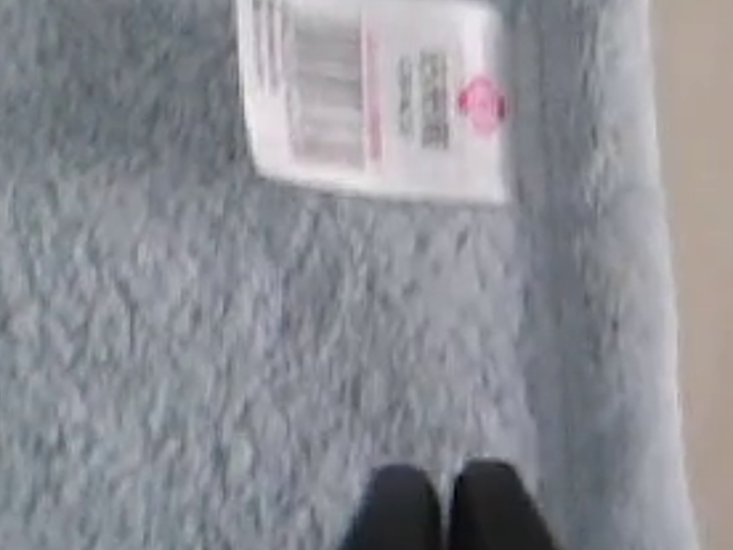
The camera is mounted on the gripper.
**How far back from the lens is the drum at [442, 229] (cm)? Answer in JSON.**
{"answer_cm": null}

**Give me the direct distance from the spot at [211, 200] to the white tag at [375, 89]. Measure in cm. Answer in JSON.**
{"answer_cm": 3.1}

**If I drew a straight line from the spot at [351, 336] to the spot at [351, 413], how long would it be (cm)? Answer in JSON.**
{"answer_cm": 1.2}

